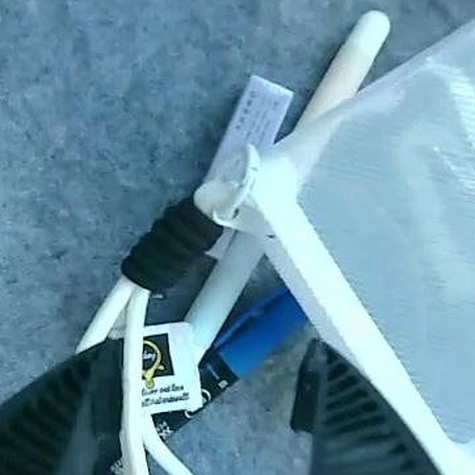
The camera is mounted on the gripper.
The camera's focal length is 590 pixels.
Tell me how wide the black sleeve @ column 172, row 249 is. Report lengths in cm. 1.7 cm
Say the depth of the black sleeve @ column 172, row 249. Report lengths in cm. 17.6 cm
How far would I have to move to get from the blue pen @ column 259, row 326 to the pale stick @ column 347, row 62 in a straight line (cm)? 9.4 cm
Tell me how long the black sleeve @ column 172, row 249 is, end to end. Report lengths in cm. 3.0 cm
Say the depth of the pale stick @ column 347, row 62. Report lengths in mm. 201 mm
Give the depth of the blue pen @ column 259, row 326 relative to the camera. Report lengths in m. 0.195 m
